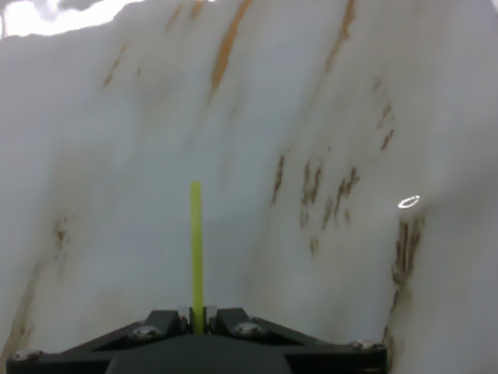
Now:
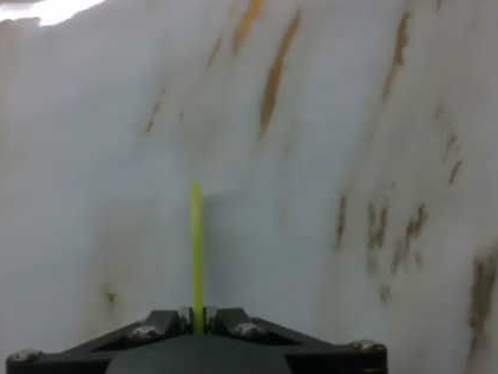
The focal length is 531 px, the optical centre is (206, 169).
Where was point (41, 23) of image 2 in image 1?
out of view
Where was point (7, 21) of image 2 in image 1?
out of view
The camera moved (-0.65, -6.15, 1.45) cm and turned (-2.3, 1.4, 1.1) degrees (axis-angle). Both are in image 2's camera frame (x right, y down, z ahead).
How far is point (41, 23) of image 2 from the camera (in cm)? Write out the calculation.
In image 1: out of view, so can't triangulate
Depth ≈ 29.8 cm
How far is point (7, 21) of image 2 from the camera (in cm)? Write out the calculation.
In image 1: out of view, so can't triangulate
Depth ≈ 29.9 cm
